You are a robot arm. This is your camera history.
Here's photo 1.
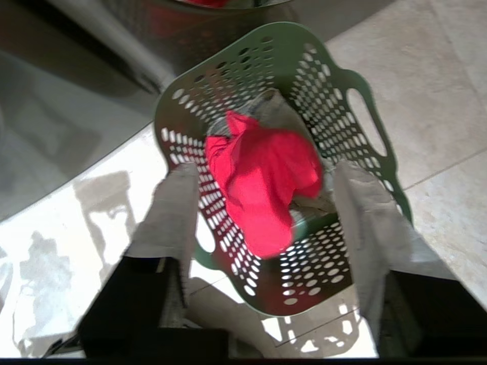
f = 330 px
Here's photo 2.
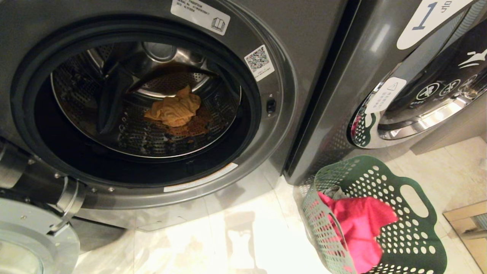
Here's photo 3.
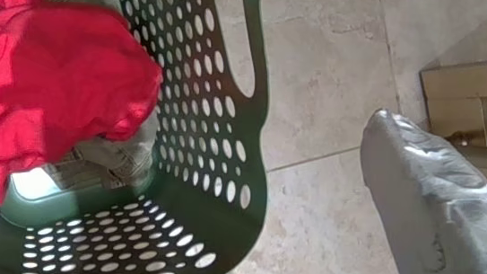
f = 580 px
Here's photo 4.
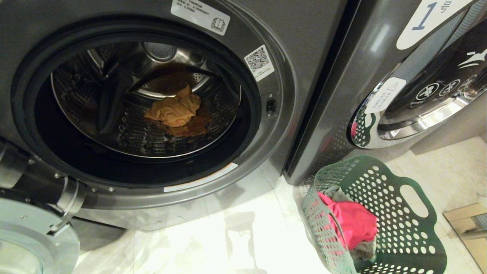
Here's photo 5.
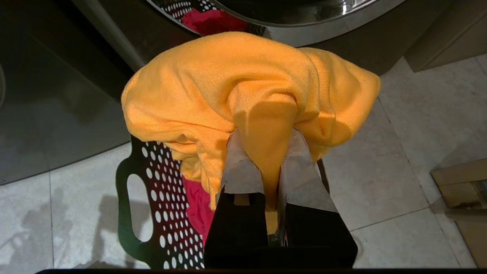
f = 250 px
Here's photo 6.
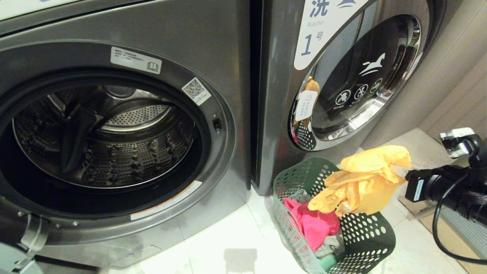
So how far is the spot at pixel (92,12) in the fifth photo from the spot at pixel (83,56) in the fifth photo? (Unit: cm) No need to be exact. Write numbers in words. eleven centimetres
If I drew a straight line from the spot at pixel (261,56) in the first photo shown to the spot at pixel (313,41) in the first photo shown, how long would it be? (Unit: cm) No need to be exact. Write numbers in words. eleven centimetres
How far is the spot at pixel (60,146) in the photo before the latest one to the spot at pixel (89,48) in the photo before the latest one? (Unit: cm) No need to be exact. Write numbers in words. thirty-four centimetres
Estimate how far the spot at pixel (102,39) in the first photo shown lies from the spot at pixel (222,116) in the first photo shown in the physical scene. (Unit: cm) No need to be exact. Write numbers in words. thirty-two centimetres
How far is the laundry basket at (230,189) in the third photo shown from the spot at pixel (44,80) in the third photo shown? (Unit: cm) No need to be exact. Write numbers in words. twenty-one centimetres
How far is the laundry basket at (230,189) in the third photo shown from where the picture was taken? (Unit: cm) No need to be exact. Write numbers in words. fifty-six centimetres
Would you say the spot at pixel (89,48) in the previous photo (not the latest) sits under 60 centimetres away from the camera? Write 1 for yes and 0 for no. 1
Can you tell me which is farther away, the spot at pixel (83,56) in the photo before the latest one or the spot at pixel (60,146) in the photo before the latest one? the spot at pixel (60,146) in the photo before the latest one
